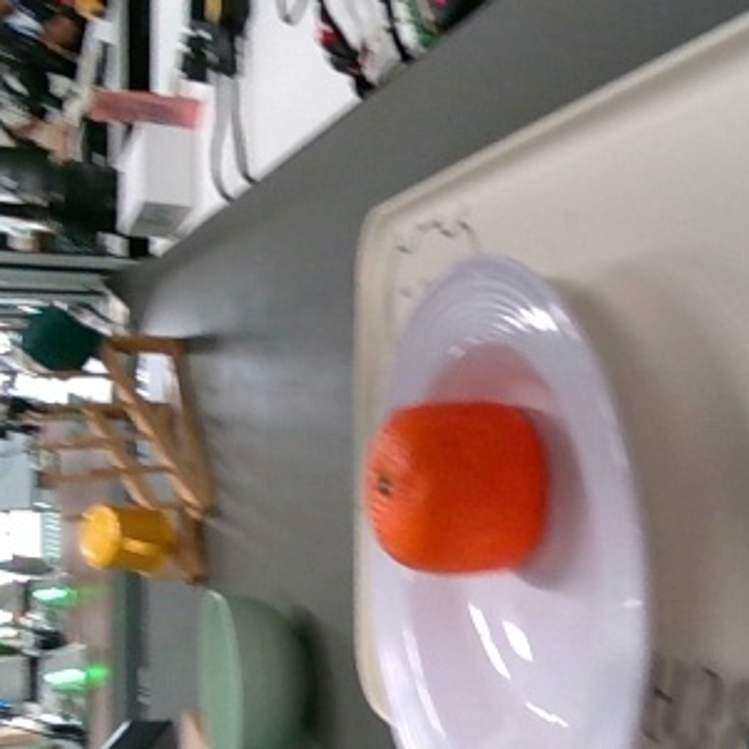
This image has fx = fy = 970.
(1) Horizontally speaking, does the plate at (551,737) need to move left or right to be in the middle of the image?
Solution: left
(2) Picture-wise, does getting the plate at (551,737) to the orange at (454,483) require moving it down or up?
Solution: up
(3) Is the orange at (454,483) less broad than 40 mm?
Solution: nope
